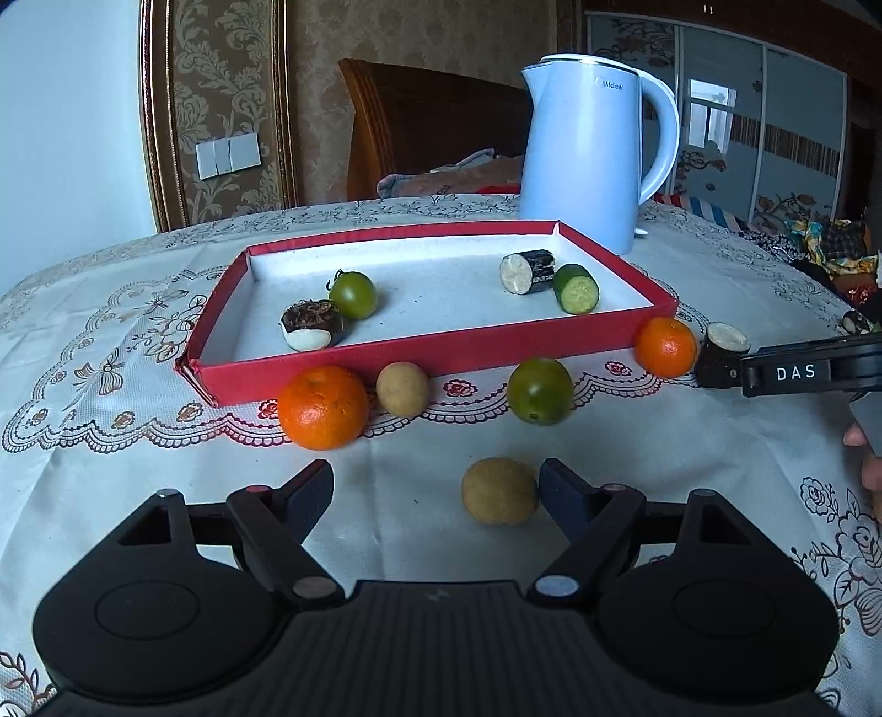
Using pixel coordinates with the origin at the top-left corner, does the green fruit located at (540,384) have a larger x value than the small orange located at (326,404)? Yes
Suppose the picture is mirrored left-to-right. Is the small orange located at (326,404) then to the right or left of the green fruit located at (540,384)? Right
